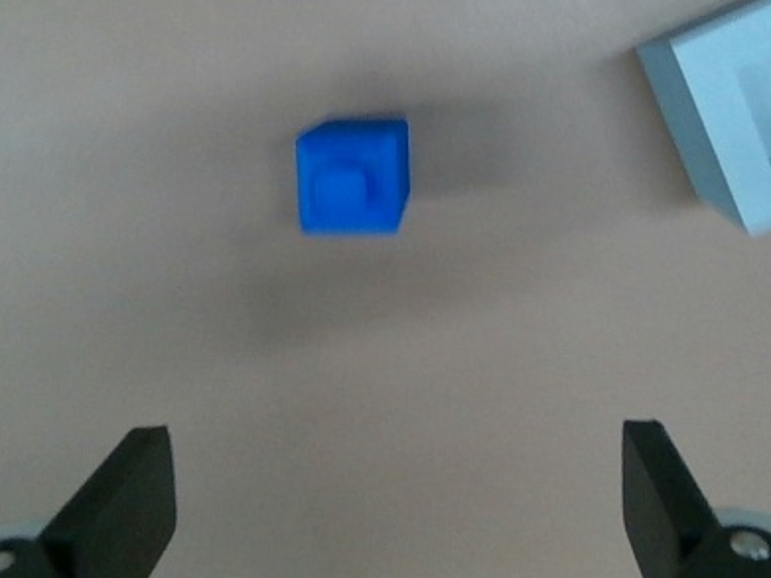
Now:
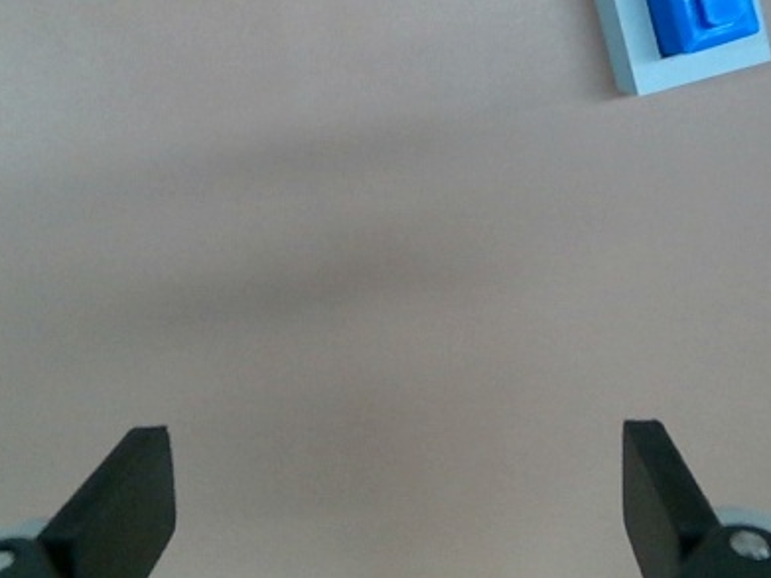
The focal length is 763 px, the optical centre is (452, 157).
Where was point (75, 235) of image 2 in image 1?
out of view
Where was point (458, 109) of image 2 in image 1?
[463, 241]
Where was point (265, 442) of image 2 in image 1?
out of view
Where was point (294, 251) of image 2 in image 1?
[255, 450]
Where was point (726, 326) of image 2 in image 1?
out of view
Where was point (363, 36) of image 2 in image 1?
hidden
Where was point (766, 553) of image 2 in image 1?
on the gripper
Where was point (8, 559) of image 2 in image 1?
on the gripper
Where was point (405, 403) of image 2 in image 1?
out of view
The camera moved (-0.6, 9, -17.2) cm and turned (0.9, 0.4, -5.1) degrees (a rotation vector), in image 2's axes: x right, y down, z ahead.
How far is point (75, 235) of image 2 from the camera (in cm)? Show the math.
In image 1: out of view, so can't triangulate
Depth ≈ 60.8 cm
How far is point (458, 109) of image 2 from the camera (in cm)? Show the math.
In image 1: (463, 241)
Lens distortion: small
Corrected for the turn = (463, 241) rotated by (-0.9, -0.4, 5.1) degrees = (450, 254)
Parallax in y = 254 − 109 = 145 px
Pixels from centre = 254 − 157 = 97 px
Depth = (focal length × move down − pixels from centre × move ahead) / parallax = (763 × 9 − 97 × (-17.2)) / 145 = (6867 − (-1668.4)) / 145 = 8535.4 / 145 = 58.9 cm
